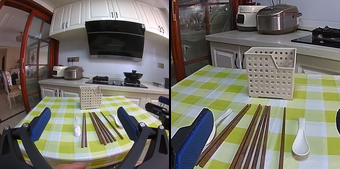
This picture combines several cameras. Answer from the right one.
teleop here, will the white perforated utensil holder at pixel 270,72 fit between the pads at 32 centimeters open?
yes

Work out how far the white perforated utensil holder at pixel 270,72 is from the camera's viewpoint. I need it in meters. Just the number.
0.504

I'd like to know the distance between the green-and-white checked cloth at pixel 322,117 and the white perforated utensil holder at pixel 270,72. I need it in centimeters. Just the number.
19.7

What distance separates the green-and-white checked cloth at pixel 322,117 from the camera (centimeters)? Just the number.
43.2

